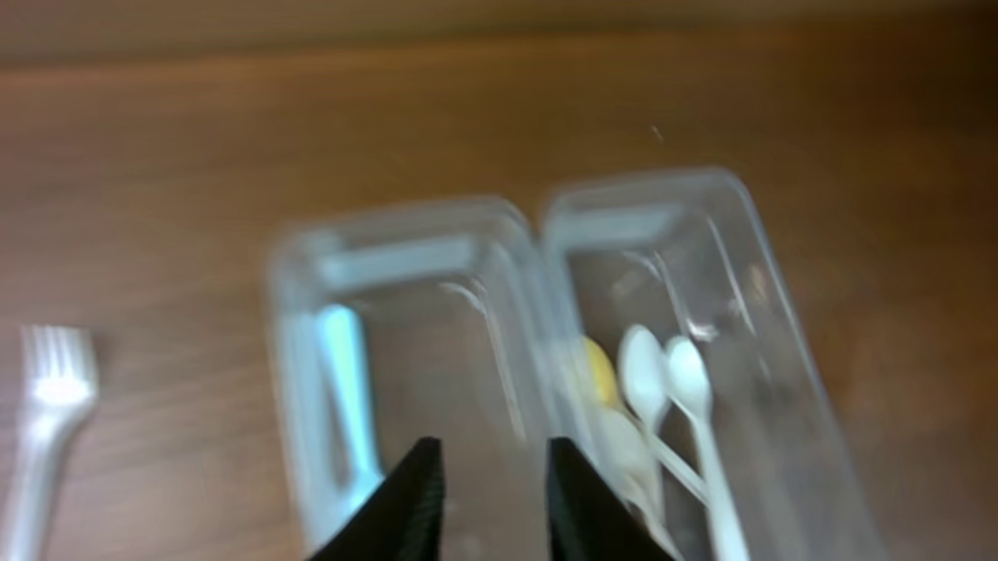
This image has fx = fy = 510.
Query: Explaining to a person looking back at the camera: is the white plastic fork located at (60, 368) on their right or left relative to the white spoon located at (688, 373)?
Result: right
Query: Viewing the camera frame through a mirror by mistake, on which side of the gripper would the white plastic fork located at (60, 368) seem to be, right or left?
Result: right
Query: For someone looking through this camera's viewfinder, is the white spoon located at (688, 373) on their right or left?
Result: right
